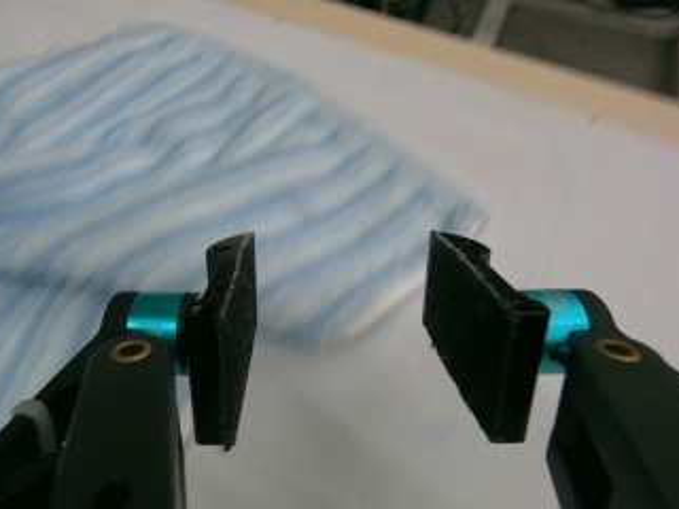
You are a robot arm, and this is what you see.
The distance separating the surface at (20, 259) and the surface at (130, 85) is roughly 12.1 centimetres.
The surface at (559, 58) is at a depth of 139.5 centimetres.
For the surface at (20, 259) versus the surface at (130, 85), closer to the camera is the surface at (20, 259).
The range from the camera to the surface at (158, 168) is 20.9 centimetres.
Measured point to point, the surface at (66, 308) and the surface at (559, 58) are 154.9 centimetres apart.
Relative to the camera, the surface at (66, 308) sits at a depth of 16.4 centimetres.
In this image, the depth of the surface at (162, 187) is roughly 20.2 centimetres.
